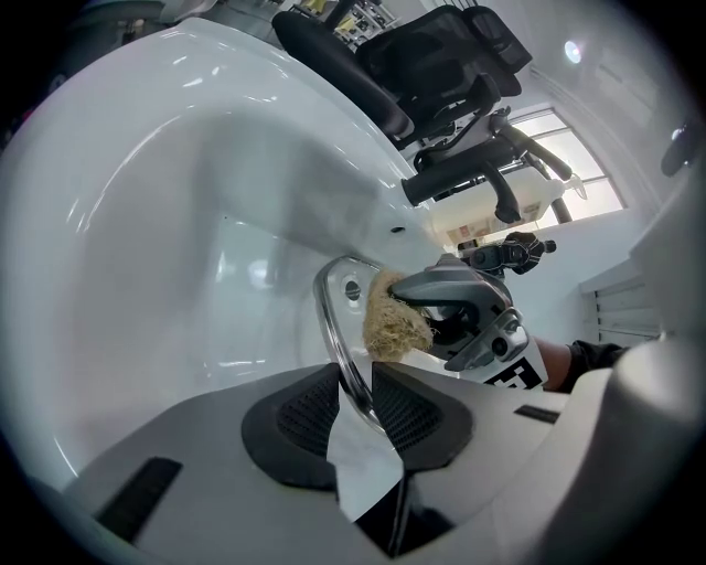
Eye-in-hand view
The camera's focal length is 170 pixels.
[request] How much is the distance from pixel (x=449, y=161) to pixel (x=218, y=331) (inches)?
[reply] Close to 13.4 inches.
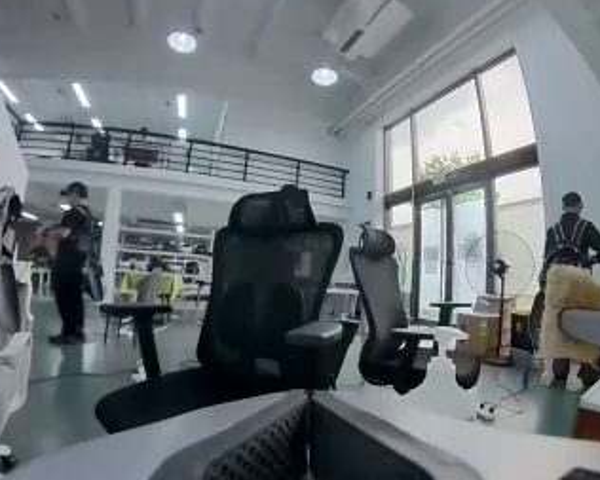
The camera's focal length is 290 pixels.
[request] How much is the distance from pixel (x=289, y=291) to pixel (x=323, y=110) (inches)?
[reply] Close to 263.1 inches.
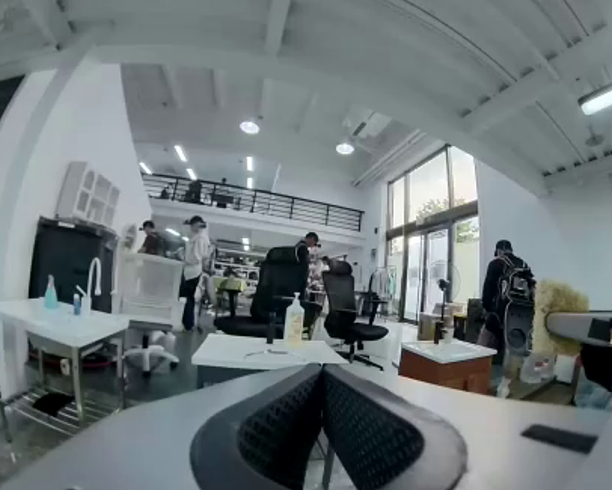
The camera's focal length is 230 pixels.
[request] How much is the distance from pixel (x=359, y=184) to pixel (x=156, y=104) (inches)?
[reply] Close to 280.0 inches.
